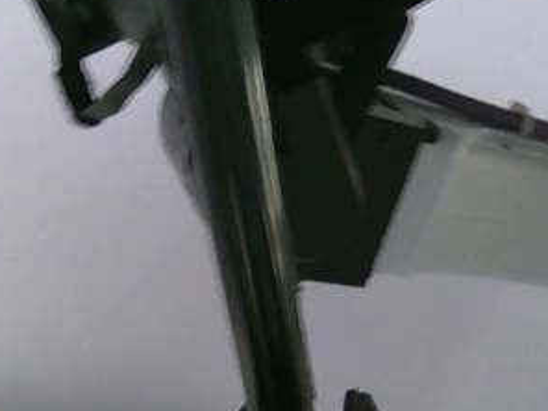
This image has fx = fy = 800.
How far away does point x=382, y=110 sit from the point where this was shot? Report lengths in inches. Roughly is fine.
About 10 in.

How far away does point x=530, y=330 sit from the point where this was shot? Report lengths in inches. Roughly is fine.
About 30 in.

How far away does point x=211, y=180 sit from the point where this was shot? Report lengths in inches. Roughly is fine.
About 4 in.

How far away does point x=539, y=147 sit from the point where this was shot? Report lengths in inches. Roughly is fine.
About 11 in.

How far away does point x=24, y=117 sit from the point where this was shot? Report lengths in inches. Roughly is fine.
About 29 in.

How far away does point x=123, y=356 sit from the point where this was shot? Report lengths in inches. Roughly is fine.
About 32 in.

